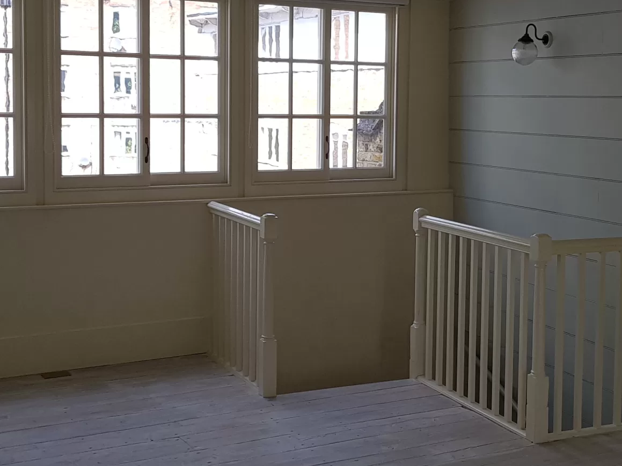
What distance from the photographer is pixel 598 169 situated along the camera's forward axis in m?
4.96

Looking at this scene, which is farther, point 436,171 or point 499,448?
point 436,171

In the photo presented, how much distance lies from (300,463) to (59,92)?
2.53 m

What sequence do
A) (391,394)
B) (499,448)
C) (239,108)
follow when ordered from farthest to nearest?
1. (239,108)
2. (391,394)
3. (499,448)

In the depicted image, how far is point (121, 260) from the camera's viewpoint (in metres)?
5.61

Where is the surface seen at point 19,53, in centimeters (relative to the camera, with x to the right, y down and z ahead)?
(-152, -95, 530)

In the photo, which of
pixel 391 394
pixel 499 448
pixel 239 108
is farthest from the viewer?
pixel 239 108

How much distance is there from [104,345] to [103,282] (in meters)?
0.35

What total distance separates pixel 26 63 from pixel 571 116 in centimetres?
290

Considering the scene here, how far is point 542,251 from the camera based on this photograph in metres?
4.12

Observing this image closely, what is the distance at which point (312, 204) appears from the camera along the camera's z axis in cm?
599

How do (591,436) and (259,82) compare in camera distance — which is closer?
(591,436)

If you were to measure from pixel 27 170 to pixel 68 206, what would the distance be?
11.1 inches

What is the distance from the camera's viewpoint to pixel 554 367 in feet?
16.2

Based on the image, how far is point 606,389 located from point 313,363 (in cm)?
188

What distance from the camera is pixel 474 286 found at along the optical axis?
4.76 m

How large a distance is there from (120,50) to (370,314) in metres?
2.19

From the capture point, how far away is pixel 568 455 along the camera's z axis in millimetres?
4063

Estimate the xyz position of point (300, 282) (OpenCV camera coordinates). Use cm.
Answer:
(-5, 30, 602)

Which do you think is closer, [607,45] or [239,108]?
[607,45]

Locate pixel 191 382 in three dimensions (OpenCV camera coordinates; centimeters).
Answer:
(-61, 77, 524)

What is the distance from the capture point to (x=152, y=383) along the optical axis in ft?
17.2

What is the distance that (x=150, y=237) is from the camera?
5.65 meters
